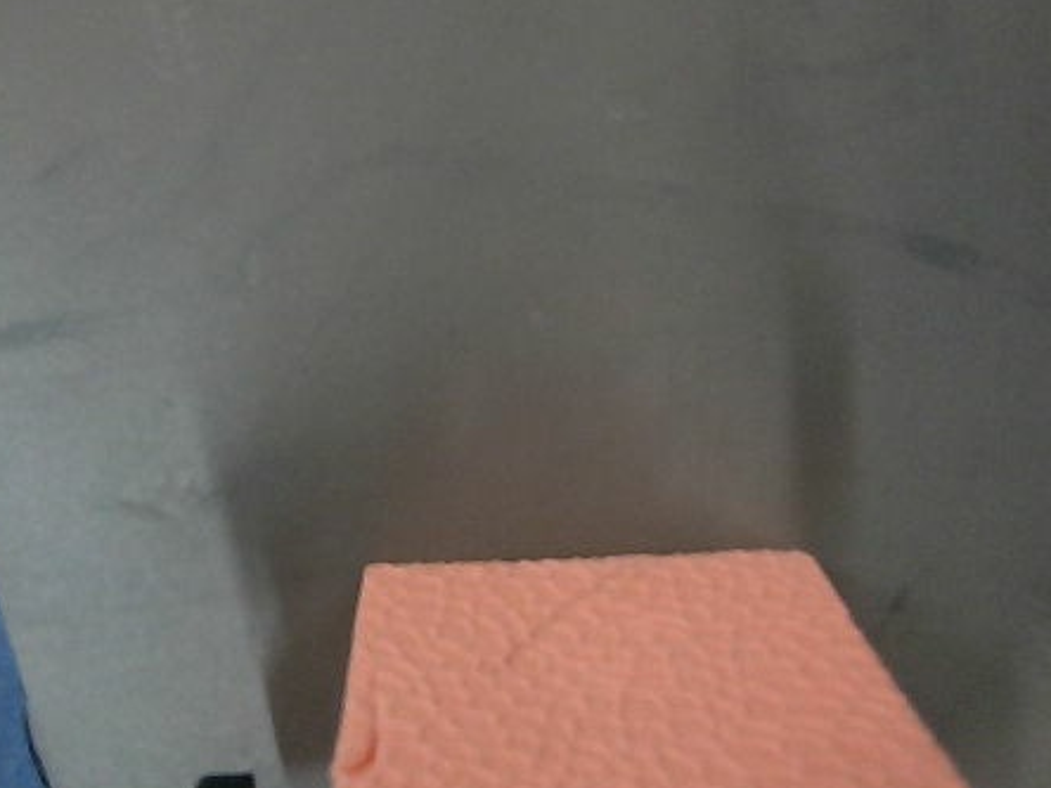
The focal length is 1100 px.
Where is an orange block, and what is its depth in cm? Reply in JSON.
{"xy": [619, 763], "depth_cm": 10.7}
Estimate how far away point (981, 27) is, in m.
0.127
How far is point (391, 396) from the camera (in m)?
0.140
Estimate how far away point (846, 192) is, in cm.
13.3
